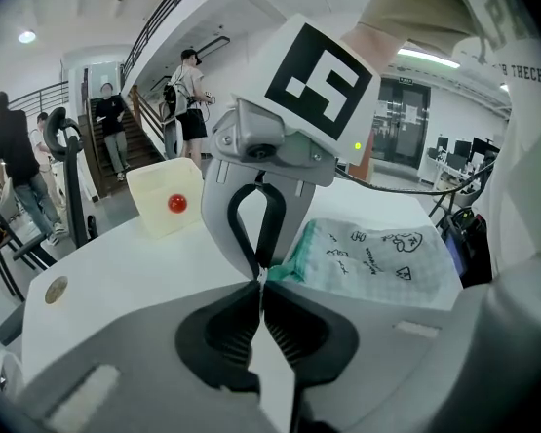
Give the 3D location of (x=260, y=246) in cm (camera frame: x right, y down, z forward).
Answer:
(-0.9, 2.9, 14.3)

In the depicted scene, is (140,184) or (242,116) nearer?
(242,116)

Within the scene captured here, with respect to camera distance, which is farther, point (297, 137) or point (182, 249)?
point (182, 249)

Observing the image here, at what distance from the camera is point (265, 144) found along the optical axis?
0.094 metres

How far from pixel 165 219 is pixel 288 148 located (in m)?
0.213

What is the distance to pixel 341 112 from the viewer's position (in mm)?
89

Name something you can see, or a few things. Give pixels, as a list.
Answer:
- pouch (383, 255)

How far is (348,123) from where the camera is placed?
0.094 metres

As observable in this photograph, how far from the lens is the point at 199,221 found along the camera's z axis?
25.1cm

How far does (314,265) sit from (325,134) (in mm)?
127

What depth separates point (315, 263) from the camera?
156 millimetres

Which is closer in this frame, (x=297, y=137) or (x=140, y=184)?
(x=297, y=137)

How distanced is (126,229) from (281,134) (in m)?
0.328

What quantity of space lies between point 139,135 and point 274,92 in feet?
13.999

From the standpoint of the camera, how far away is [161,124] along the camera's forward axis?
2.046m

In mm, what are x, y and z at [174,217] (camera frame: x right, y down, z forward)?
(-157, 4, 213)

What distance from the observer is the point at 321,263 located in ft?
0.512

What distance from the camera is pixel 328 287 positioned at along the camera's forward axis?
135mm
